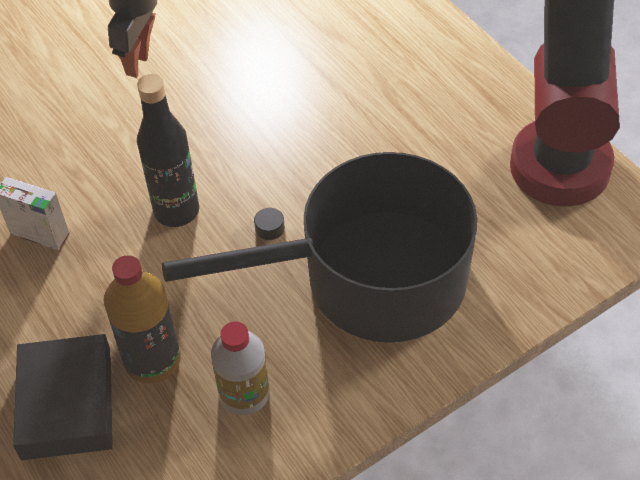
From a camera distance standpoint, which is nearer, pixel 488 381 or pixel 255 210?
pixel 488 381

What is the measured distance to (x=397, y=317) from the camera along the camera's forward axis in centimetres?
134.8

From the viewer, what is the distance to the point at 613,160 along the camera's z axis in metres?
1.507

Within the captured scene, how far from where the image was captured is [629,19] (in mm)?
3004

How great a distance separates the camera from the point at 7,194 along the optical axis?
1434 millimetres

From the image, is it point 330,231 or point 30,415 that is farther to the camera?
point 330,231

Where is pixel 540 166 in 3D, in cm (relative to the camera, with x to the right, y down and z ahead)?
(28.0, -9.3, 150.1)

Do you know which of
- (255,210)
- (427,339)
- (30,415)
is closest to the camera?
(30,415)

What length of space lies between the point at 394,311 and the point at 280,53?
509 mm

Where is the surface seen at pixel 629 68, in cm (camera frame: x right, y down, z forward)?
(76.0, -42.1, 290.3)

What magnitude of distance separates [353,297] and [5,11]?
2.525 ft

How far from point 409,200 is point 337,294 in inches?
7.65

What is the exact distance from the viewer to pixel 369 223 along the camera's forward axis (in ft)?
4.901

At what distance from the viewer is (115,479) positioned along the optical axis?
1300 millimetres

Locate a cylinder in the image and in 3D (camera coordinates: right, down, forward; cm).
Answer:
[269, 223], at (-6.3, -2.1, 147.8)

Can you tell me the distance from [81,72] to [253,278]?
0.440m

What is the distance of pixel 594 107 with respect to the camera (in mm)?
1367

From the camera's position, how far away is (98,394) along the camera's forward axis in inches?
52.04
